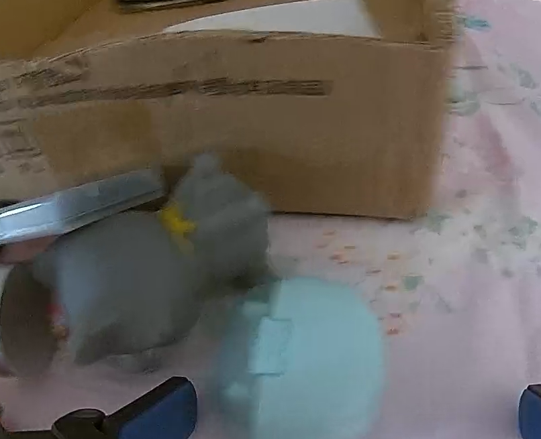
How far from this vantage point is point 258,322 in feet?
0.466

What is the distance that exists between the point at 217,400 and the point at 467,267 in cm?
9.8

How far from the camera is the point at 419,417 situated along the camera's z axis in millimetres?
136

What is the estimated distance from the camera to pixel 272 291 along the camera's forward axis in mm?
150

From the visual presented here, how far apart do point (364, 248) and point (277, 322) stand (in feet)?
0.176

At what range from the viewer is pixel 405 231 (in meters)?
0.182

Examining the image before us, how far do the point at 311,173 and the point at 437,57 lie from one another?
6.0 centimetres

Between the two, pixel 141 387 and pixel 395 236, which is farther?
pixel 395 236

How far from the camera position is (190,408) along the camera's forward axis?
135 mm

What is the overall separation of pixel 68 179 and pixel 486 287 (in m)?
0.168

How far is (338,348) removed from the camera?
0.134m

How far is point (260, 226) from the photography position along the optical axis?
151mm

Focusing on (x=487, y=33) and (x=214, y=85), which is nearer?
(x=214, y=85)

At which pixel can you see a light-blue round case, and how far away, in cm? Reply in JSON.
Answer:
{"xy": [303, 366], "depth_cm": 13.1}

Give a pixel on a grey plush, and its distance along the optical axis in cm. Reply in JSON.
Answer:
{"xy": [154, 267], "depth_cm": 14.1}

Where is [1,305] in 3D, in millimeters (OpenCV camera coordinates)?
(-84, 24, 137)

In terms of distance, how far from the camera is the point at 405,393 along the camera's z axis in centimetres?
14.2

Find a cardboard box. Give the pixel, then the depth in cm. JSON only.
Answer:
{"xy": [189, 112], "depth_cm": 15.9}

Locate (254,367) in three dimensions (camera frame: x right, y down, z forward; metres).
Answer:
(-0.005, 0.040, 0.133)

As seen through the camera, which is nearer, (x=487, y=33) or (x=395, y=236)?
(x=395, y=236)
